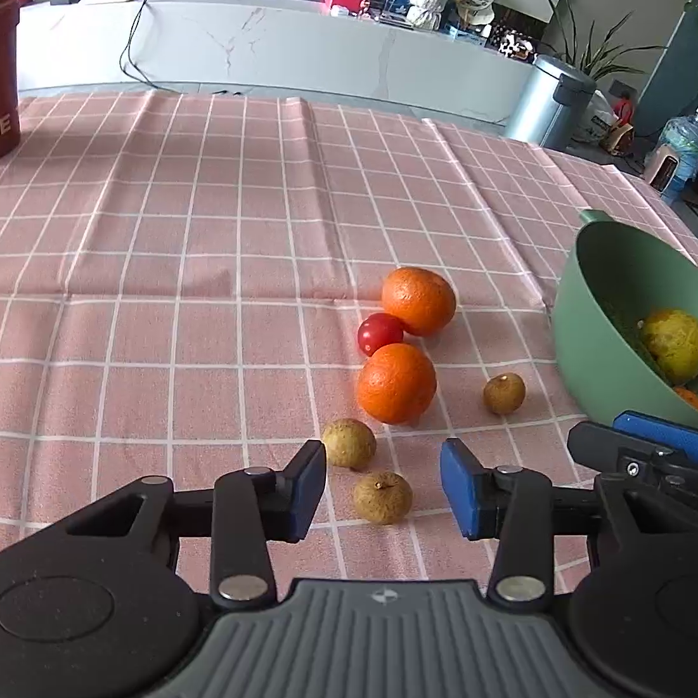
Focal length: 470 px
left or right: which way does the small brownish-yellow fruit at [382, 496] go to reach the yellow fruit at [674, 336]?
right
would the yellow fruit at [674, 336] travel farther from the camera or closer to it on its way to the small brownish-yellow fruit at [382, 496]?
closer
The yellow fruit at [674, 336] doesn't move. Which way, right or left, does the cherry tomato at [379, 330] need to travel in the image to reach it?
right
